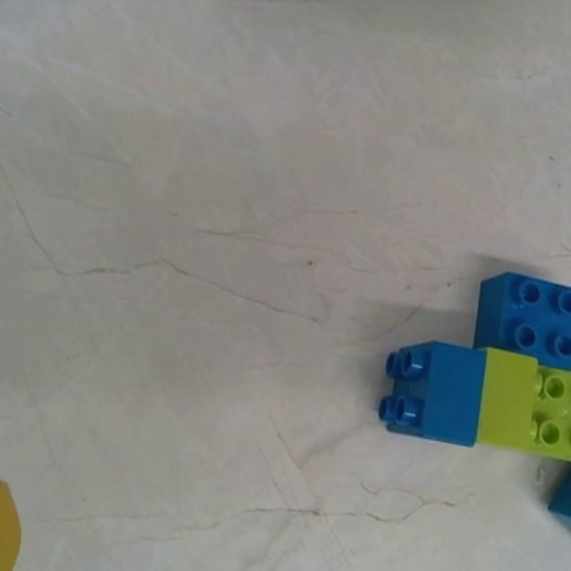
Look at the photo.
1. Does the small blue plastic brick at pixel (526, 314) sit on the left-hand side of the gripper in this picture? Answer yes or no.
No
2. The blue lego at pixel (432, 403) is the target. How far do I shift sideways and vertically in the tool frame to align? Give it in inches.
1.5 right; 1.8 down
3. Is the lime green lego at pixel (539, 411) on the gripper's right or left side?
right
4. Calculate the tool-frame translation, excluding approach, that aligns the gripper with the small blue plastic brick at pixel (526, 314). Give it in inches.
3.1 right; 1.3 down
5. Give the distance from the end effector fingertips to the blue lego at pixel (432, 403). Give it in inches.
4.1
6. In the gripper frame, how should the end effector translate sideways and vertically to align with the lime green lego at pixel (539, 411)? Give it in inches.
3.2 right; 2.3 down
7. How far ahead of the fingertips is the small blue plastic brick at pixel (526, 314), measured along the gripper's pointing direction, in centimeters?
12.2
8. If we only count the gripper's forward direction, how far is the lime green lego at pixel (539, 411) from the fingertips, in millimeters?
100
